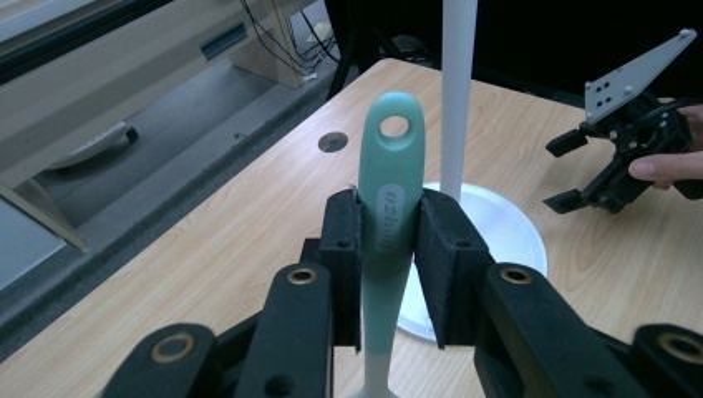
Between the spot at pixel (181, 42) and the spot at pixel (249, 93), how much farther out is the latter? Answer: About 53 centimeters.
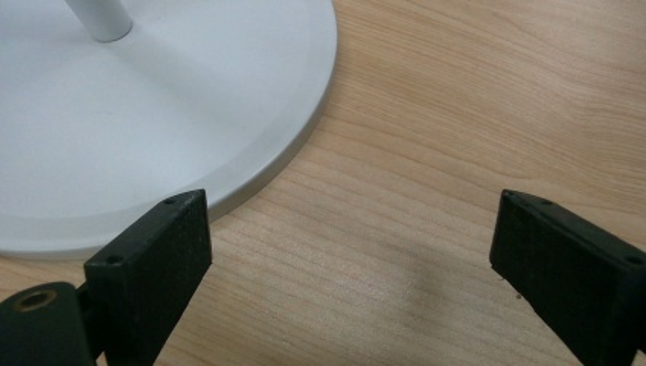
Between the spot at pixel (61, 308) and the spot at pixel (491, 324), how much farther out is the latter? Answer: About 6 centimeters.
